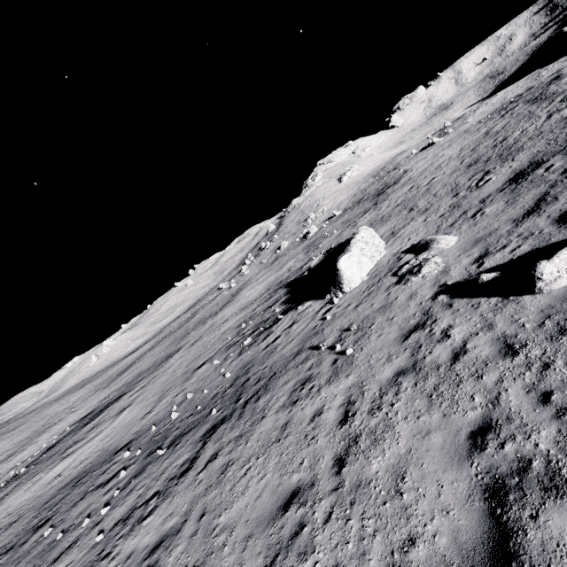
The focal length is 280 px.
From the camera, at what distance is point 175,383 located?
20531mm

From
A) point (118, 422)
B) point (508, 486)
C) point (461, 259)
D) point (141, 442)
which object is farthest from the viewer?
point (118, 422)

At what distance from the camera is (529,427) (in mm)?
4734

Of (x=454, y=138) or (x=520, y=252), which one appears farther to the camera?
(x=454, y=138)

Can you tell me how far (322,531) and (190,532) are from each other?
13.1 feet

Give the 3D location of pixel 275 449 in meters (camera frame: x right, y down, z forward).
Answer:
(-0.21, 4.66, 7.95)

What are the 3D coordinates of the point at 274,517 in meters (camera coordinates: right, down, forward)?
(-0.20, 5.04, 6.10)

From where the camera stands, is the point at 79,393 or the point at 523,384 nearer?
the point at 523,384

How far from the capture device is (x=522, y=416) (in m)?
4.94

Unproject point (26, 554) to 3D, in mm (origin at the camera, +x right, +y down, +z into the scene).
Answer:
(-10192, 10718, 11227)

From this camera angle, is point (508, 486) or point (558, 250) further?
point (558, 250)

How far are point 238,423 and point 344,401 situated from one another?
4.51 metres

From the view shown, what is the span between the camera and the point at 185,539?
7.07 meters

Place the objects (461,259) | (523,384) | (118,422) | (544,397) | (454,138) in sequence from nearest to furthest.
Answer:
1. (544,397)
2. (523,384)
3. (461,259)
4. (118,422)
5. (454,138)

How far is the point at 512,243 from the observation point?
388 inches

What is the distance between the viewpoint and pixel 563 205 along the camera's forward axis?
32.9 feet

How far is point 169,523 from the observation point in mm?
7926

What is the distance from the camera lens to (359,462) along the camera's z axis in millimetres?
6055

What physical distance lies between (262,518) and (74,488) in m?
13.8

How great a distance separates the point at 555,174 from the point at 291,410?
15.4 m

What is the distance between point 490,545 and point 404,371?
3993 millimetres

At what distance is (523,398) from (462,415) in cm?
108

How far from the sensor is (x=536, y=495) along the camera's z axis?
3947 millimetres
